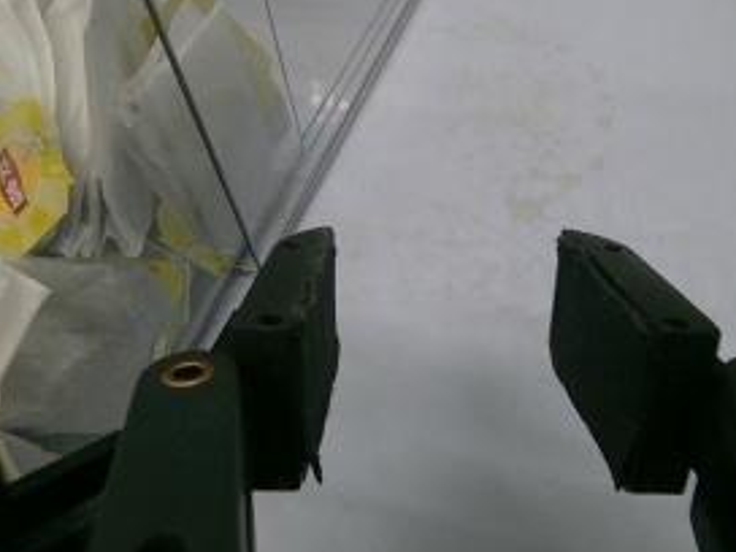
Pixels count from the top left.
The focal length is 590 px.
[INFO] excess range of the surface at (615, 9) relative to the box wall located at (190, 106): 11.5 cm
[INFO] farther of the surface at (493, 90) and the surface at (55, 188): the surface at (493, 90)
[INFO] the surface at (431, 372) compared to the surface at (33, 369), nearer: the surface at (33, 369)
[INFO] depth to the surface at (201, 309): 15.9 cm
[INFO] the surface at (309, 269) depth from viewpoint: 8.5 cm
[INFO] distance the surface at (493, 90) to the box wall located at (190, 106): 12.7 cm
